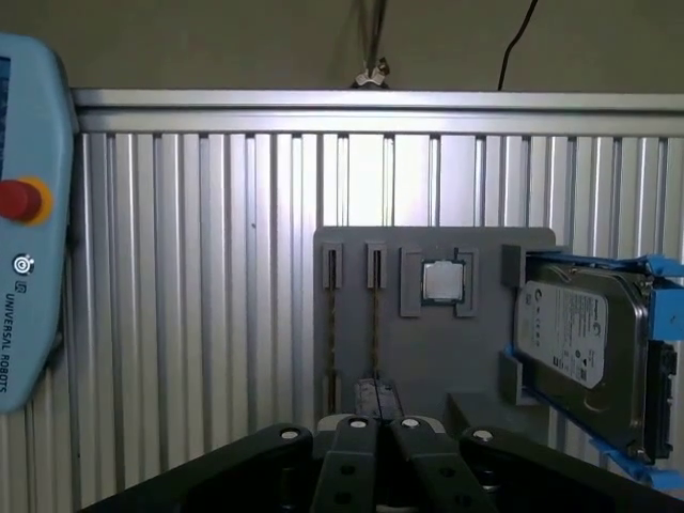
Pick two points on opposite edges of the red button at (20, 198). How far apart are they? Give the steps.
Actual span ≈ 2.8 cm
Edges: (20, 182), (20, 220)
Apparent span = 220 − 182 = 38 px
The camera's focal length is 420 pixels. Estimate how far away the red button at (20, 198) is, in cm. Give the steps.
Depth = focal length × actual span ÷ apparent span = 420 × 2.8 ÷ 38 = 30.9 cm
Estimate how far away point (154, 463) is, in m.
0.373
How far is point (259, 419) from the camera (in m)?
0.371
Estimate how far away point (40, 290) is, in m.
0.327
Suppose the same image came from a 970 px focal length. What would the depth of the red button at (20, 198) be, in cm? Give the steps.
Depth = focal length × actual span ÷ apparent span = 970 × 2.8 ÷ 38 = 71.5 cm
